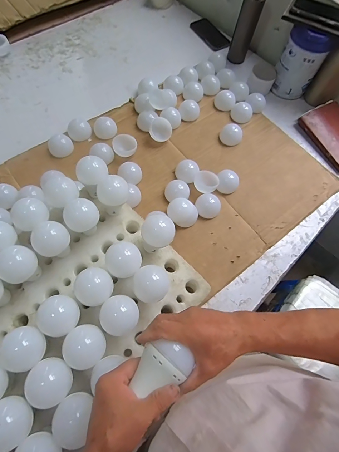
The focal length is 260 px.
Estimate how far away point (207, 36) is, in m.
0.955
